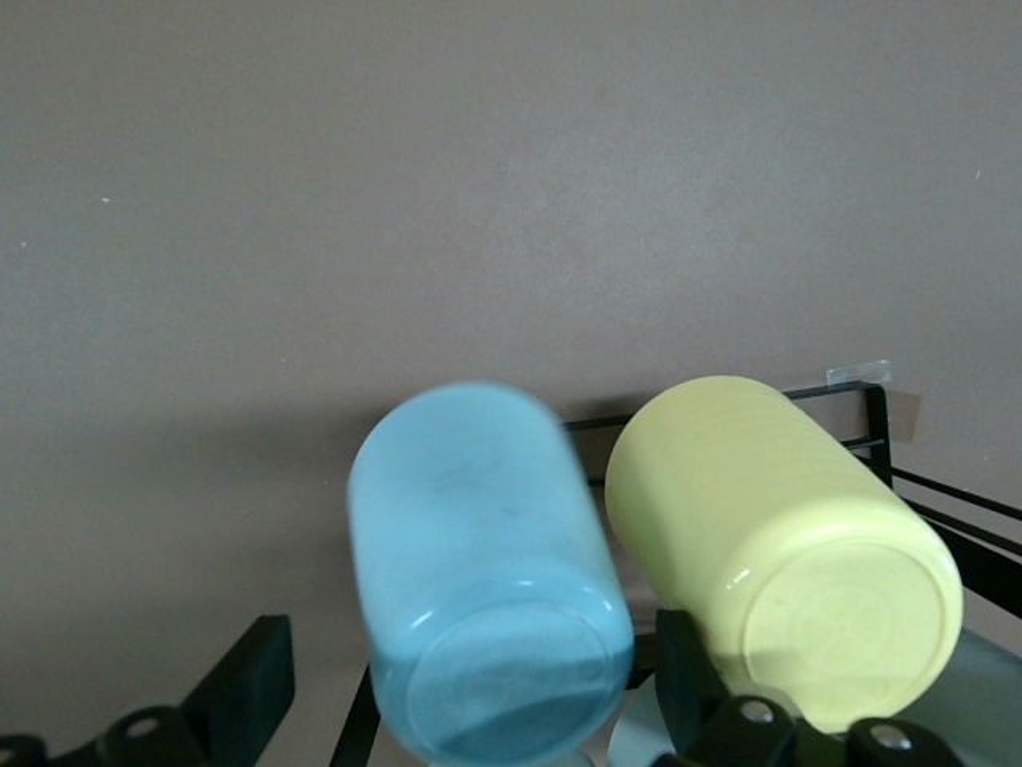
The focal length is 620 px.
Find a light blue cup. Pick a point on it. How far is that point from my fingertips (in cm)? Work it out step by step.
Where the fingertips would meet: pixel (477, 624), depth: about 16.4 cm
Light blue cup: pixel (495, 611), depth: about 13.4 cm
Forward = object depth - fingertip depth = 13.4 - 16.4 = -3.0 cm
Right of the fingertips: about 0.6 cm
Down from the fingertips: about -1.4 cm
Distance = sqrt(forward^2 + right^2 + down^2) = sqrt((-3.0)^2 + 0.6^2 + (-1.4)^2) = 3.4 cm
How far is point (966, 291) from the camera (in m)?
0.292
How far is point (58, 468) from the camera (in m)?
0.279
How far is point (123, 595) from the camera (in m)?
0.287
